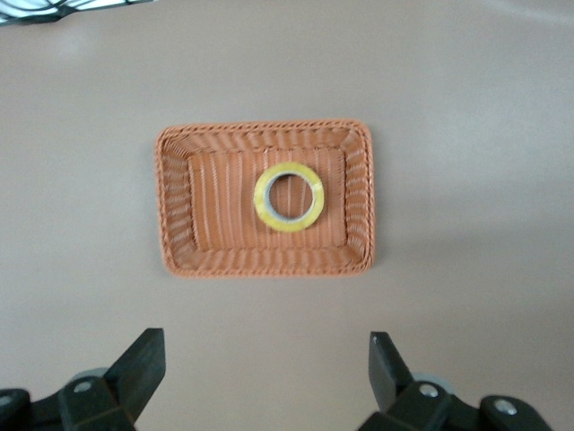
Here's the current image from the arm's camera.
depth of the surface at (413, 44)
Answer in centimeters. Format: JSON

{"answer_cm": 57.8}

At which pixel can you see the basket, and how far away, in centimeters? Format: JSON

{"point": [265, 270], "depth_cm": 56.4}

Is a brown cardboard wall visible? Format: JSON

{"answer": false}

